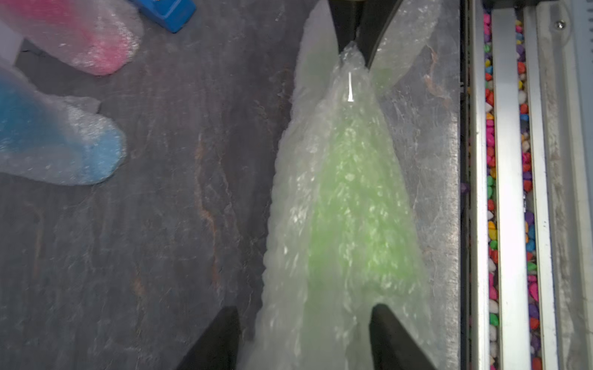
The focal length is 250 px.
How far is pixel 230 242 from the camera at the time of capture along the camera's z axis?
0.284 m

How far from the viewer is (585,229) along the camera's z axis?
21.4 centimetres

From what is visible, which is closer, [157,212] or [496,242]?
[496,242]

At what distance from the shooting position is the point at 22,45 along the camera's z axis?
1.435ft

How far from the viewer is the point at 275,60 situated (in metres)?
0.314

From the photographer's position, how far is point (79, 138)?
12.31 inches

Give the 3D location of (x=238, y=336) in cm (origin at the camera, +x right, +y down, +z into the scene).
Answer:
(-2.3, 5.5, 10.0)

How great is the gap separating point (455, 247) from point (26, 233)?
1.769 ft

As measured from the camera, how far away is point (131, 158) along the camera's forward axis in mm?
337

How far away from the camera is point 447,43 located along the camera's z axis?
0.269 meters

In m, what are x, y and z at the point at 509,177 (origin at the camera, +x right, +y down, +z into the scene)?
(0.203, -0.007, 0.237)

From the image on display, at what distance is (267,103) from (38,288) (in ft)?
1.223

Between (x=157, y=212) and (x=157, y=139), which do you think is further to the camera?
(x=157, y=139)

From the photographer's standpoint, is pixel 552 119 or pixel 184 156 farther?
pixel 184 156

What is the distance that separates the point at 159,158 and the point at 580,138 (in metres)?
0.450

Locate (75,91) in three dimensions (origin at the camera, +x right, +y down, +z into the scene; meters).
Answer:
(-0.342, -0.136, 0.386)

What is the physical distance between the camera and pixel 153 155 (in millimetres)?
330

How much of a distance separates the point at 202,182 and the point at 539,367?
0.360 m

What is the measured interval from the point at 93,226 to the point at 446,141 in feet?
1.422

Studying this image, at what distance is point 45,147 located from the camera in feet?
0.882

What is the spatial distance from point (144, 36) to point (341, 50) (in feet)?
1.263

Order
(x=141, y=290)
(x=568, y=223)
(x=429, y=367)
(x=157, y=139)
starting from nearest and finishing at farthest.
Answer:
(x=429, y=367)
(x=568, y=223)
(x=141, y=290)
(x=157, y=139)

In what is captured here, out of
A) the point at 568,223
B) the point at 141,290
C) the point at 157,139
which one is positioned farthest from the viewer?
the point at 157,139
